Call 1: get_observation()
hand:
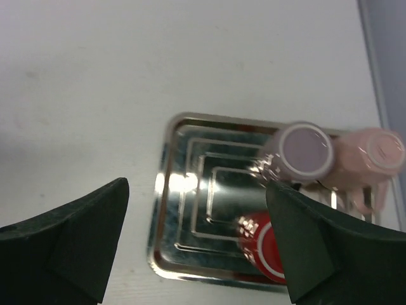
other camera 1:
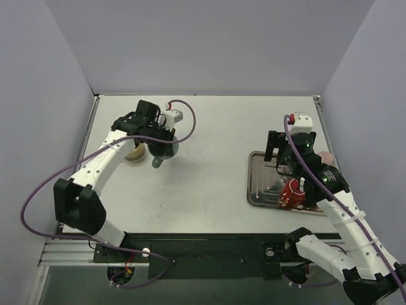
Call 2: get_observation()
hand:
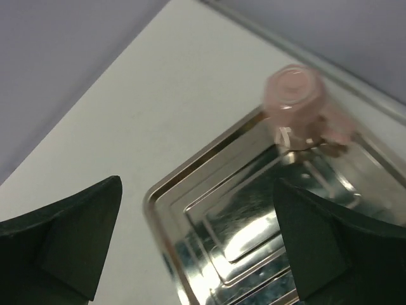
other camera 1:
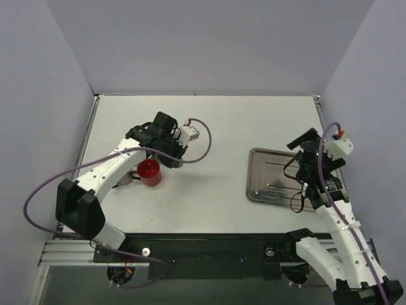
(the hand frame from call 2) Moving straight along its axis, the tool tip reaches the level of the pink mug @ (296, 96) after 14.1 cm.
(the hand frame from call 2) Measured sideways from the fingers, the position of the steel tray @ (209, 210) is 1.5 cm right.
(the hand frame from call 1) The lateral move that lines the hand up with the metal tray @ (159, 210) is 6.4 cm left.
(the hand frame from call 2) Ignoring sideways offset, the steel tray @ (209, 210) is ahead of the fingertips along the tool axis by 10.0 cm.
